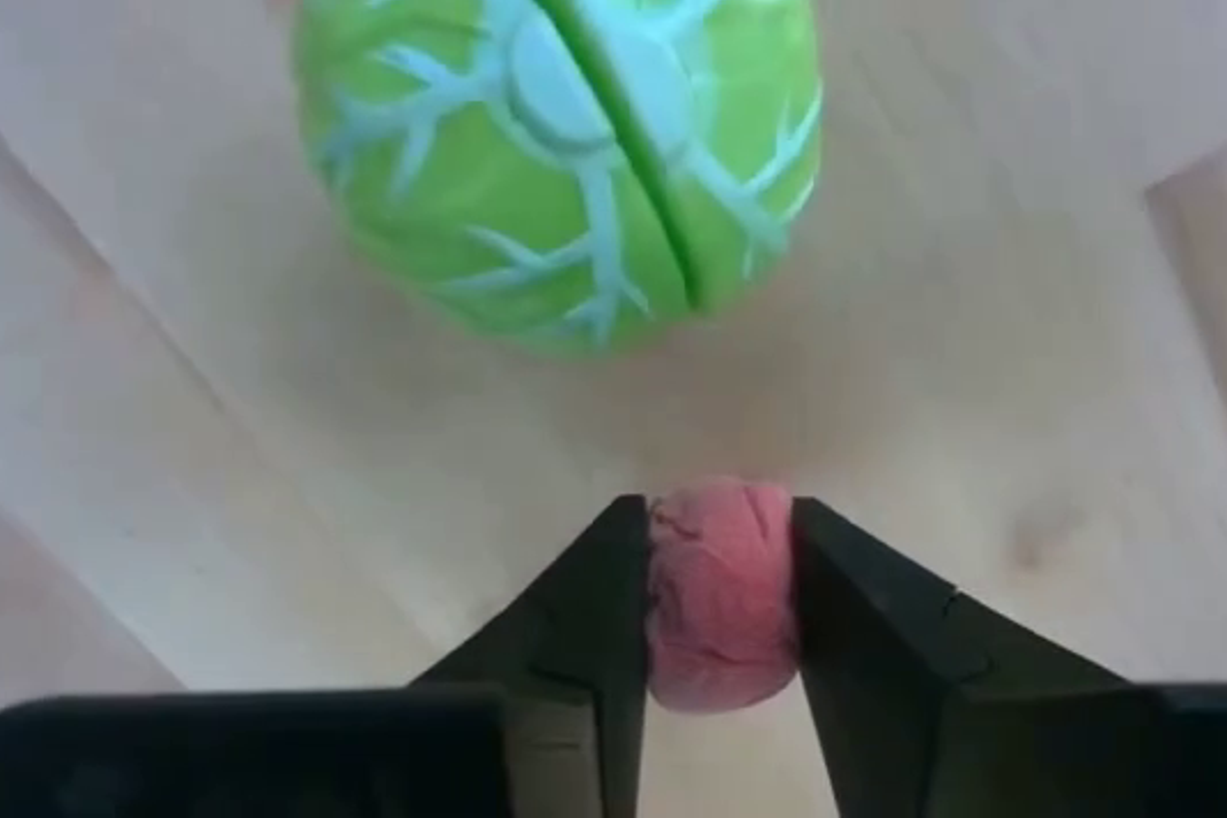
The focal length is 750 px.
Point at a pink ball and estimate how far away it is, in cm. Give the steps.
Location: (720, 619)
Edges: (721, 479), (721, 711)
Apparent size = 711 - 479 = 232 px
Actual size ≈ 2.9 cm
Distance from the camera = focal length * actual size / apparent size = 750 * 2.9 / 232 = 9.4 cm
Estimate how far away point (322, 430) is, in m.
0.117
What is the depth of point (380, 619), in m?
0.129
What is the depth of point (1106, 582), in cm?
11.9
